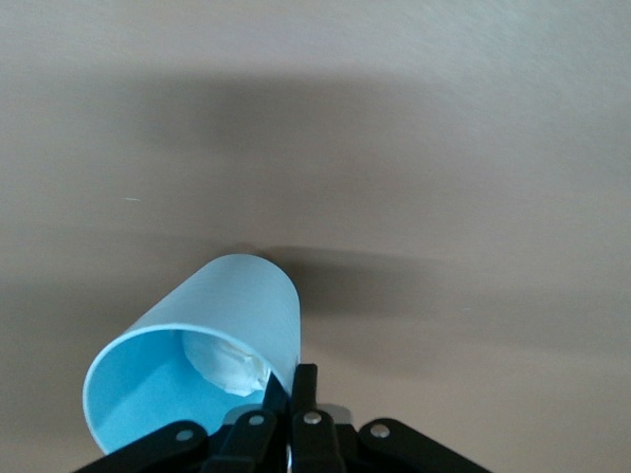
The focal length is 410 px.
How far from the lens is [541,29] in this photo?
6.36 inches

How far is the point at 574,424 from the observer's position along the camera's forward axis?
234mm

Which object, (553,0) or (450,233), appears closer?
(553,0)

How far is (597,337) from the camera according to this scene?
0.21 m

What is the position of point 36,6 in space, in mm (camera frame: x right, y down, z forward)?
(-123, -102, 181)

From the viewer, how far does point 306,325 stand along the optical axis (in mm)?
228

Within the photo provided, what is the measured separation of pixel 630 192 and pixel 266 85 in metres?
0.17

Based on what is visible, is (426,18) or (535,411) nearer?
(426,18)

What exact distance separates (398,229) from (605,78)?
0.11m

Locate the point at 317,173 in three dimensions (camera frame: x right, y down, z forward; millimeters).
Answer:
(1, -30, 195)

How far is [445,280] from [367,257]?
4.1 cm

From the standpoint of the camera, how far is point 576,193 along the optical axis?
0.18 meters

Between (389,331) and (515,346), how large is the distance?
2.68 inches

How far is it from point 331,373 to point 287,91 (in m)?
0.16

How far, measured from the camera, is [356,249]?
0.21m

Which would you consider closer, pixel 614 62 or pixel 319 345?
pixel 614 62

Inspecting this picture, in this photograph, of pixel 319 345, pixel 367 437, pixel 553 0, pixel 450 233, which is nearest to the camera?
pixel 367 437

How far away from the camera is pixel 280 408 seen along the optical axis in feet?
0.42

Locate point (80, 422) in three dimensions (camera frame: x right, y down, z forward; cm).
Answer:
(-16.0, 12.7, 28.0)

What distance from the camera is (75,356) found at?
0.26 metres

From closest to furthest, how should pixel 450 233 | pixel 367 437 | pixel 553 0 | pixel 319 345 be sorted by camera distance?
pixel 367 437, pixel 553 0, pixel 450 233, pixel 319 345

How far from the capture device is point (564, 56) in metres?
0.16

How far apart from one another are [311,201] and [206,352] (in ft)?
0.30
